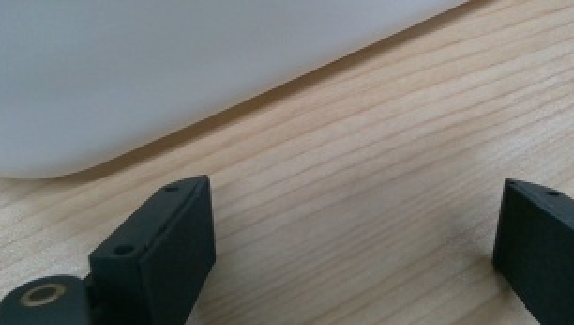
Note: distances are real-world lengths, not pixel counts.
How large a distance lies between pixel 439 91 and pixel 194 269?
0.094 metres

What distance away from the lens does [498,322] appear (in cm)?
9.2

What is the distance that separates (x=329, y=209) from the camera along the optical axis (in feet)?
0.361

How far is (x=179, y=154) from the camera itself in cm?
12.2

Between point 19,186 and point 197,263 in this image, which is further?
point 19,186

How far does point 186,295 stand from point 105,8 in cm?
5.6

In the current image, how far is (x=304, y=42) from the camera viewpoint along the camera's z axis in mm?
110

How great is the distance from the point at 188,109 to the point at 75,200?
0.041 metres

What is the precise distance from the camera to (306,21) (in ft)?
0.344

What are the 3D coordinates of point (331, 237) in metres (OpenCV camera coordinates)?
(0.012, 0.020, 0.106)

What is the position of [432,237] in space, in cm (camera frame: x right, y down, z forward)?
(3.8, 2.0, 10.4)

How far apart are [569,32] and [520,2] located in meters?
0.021

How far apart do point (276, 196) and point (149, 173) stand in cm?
3.7

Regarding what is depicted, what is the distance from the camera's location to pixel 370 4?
0.113m

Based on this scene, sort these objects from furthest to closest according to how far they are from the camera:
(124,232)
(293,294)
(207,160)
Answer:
(207,160) → (293,294) → (124,232)

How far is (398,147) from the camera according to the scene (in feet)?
0.391

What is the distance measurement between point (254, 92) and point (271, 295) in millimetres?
55

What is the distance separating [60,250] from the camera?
108 millimetres

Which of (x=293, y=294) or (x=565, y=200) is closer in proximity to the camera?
(x=565, y=200)

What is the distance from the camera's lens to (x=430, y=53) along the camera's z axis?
138mm

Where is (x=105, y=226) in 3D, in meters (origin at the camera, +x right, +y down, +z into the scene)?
(-0.048, 0.017, 0.111)

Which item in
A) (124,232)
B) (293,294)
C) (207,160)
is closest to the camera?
(124,232)

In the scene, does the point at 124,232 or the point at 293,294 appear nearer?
the point at 124,232
